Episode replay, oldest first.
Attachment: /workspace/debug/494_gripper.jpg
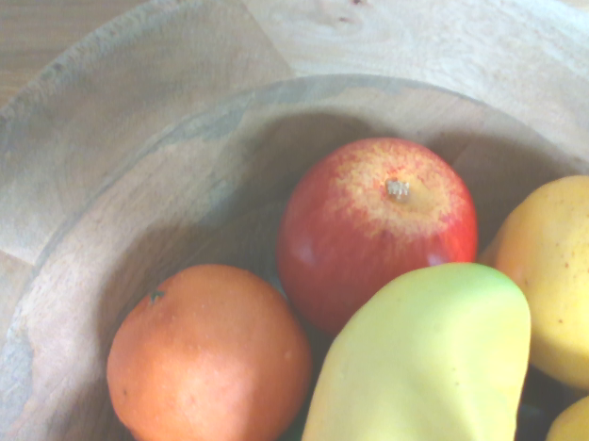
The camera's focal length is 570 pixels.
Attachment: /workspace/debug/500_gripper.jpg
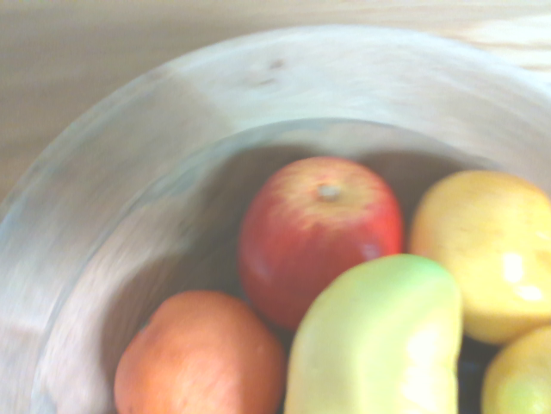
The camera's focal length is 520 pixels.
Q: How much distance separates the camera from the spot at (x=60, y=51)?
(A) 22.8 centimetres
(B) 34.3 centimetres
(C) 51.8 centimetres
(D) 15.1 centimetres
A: B
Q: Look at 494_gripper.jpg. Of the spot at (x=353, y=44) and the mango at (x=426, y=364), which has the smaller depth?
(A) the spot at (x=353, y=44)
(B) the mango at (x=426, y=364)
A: B
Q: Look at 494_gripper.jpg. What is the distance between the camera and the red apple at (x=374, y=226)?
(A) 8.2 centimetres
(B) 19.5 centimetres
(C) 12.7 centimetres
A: B
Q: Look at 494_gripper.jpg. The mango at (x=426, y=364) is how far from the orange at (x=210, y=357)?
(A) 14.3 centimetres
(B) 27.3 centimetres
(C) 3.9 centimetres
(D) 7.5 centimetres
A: D
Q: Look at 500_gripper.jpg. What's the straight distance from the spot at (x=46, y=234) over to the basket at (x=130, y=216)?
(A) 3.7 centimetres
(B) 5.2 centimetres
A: A
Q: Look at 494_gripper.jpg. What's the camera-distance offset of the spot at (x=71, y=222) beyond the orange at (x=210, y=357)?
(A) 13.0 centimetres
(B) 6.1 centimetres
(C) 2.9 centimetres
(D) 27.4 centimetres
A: C
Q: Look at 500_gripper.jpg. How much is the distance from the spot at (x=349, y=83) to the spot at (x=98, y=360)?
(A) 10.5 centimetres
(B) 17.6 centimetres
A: B
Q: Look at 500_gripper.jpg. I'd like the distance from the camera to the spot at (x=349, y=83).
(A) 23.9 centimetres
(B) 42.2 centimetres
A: A
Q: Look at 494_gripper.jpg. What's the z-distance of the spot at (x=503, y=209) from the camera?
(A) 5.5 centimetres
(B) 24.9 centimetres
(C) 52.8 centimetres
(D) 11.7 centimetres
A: B
